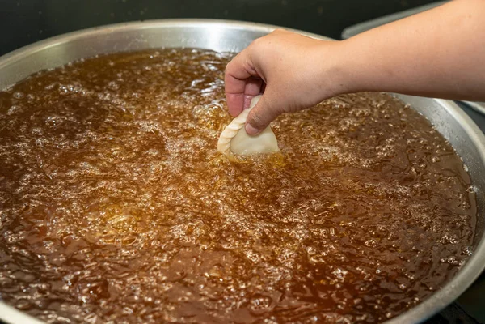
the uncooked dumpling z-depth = 902 mm.
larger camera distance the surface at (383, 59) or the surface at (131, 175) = The surface at (131, 175).
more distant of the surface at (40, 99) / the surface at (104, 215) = The surface at (40, 99).
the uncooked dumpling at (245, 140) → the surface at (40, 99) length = 262 mm.
